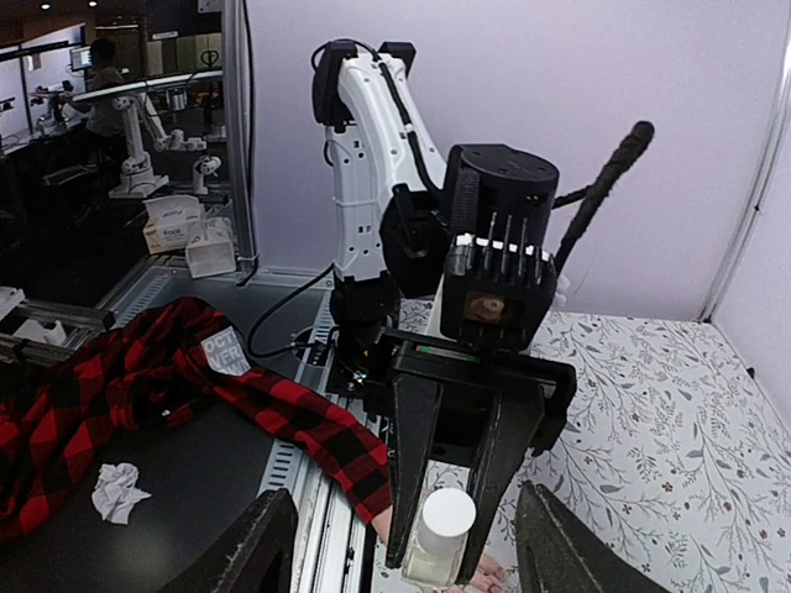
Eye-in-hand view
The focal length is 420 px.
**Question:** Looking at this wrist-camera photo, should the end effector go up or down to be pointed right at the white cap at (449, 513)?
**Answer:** down

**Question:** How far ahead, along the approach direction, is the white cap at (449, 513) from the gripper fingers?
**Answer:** 0.4 in

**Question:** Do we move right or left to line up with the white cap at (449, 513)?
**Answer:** right

